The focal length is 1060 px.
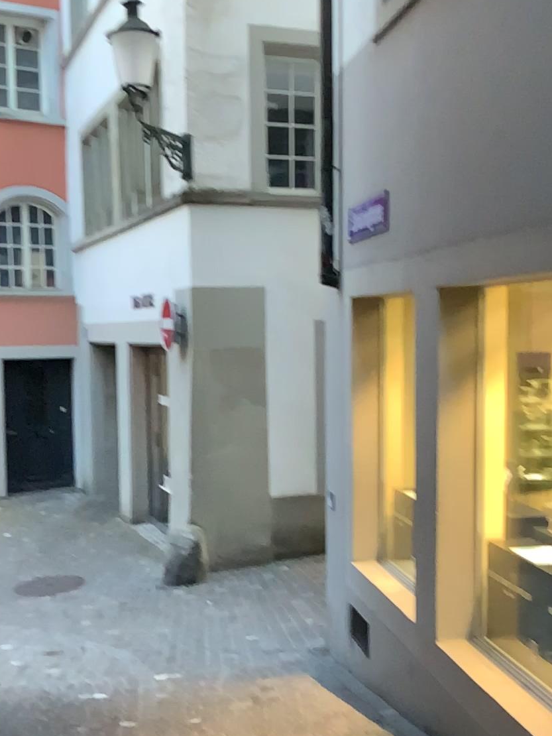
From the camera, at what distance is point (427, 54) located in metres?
4.97

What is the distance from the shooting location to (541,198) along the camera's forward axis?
12.5 feet

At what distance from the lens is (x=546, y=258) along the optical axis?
154 inches

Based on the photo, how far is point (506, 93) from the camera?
413 cm

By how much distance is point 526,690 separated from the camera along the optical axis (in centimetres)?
428
